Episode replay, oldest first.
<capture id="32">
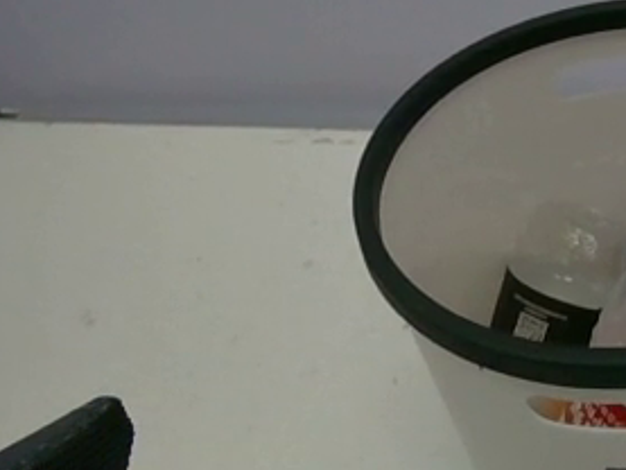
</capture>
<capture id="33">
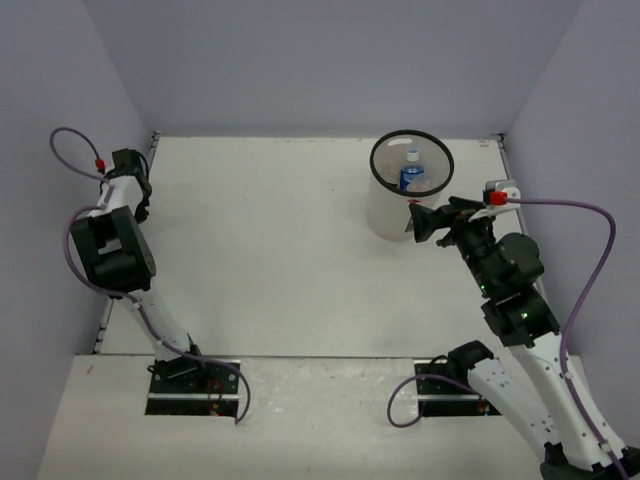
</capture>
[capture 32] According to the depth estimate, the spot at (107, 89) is 93.3 centimeters from the camera.
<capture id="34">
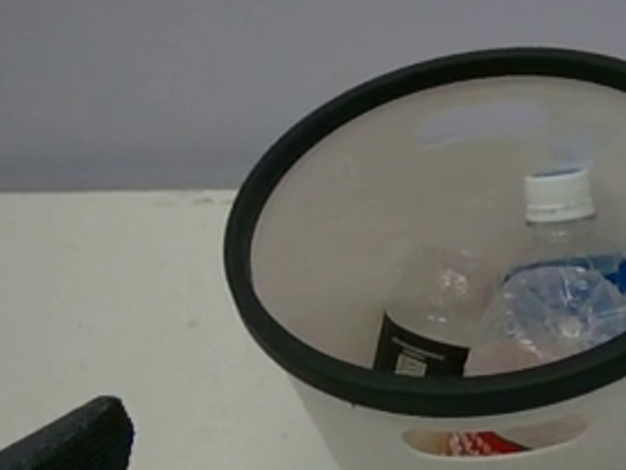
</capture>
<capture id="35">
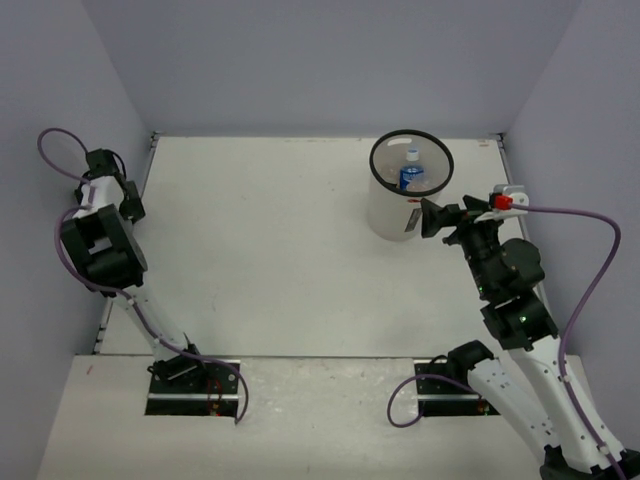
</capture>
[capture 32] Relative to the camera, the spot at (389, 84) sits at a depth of 77.7 centimeters.
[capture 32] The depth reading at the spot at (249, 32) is 80.1 centimeters.
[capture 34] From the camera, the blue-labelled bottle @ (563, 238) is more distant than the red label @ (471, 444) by 11.5 centimeters.
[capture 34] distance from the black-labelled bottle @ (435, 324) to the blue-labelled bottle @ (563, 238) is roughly 7.2 centimeters
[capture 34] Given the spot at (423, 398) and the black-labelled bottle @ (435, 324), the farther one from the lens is the black-labelled bottle @ (435, 324).
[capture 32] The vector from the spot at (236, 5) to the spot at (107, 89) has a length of 21.2 centimeters.
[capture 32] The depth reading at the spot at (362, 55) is 76.6 centimeters.
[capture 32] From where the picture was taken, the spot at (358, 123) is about 82.5 centimeters away.
